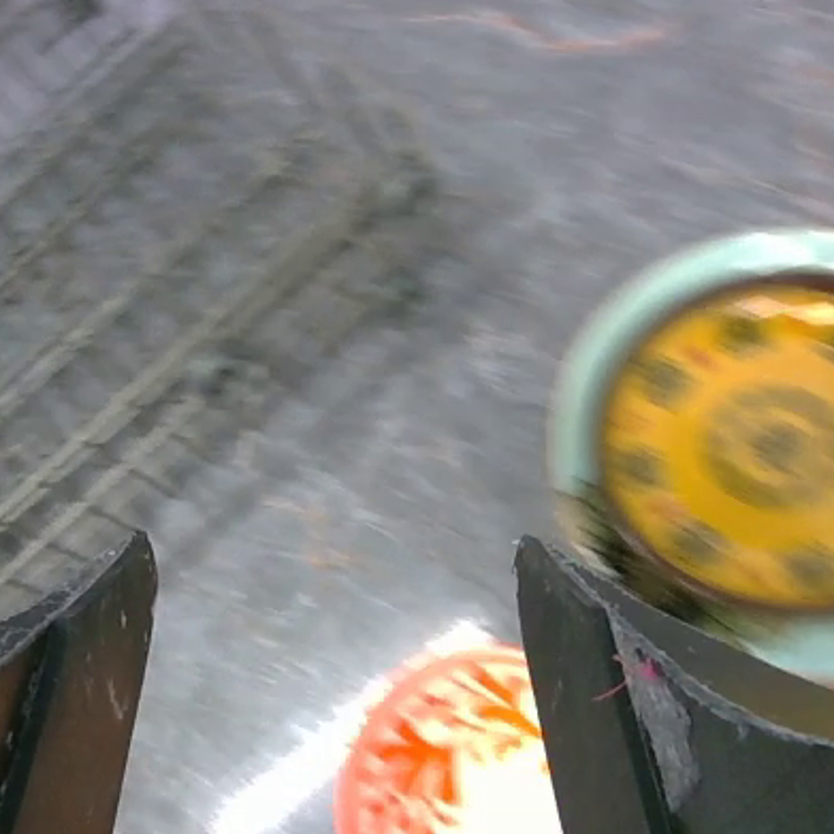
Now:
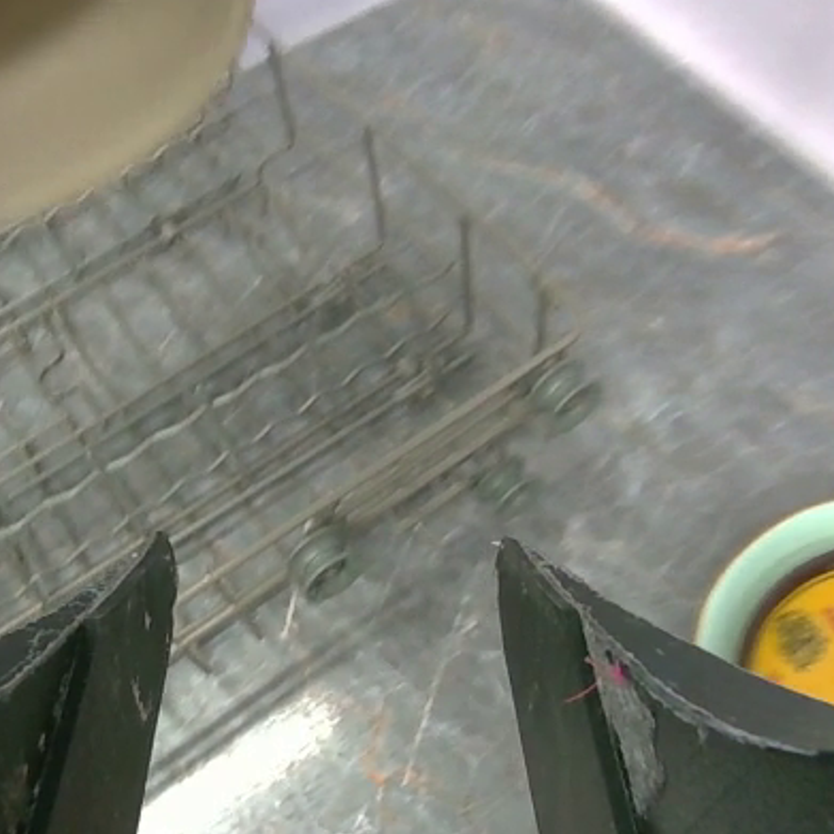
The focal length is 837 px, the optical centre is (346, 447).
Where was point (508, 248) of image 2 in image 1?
[423, 93]
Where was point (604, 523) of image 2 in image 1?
[506, 318]
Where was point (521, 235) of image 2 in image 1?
[437, 79]
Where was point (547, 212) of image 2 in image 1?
[460, 51]
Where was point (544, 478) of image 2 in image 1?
[450, 289]
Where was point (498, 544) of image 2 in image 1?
[414, 356]
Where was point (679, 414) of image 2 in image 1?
[578, 208]
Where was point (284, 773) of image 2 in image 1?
[244, 570]
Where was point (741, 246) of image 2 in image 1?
[644, 36]
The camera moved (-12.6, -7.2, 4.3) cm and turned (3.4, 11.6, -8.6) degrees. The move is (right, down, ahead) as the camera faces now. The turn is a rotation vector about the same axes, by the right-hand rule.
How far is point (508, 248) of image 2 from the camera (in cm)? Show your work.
In image 1: (423, 93)
Lens distortion: small
Corrected for the turn = (423, 93) rotated by (-3.4, -11.6, 8.6) degrees = (301, 154)
Parallax in x = 301 - 508 = -207 px
Pixels from centre = 301 - 346 = -45 px
Depth = (focal length * move right - pixels from centre * move ahead) / parallax = (837 * (-12.6) - (-45) * 4.3) / (-207) = (-10546.2 - (-193.5)) / (-207) = -10352.7 / (-207) = 50.0 cm
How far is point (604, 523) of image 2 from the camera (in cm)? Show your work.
In image 1: (506, 318)
Lens distortion: small
Corrected for the turn = (506, 318) rotated by (-3.4, -11.6, 8.6) degrees = (348, 383)
Parallax in x = 348 - 604 = -256 px
Pixels from centre = 348 - 346 = 2 px
Depth = (focal length * move right - pixels from centre * move ahead) / parallax = (837 * (-12.6) - 2 * 4.3) / (-256) = (-10546.2 - 8.6) / (-256) = -10554.8 / (-256) = 41.2 cm
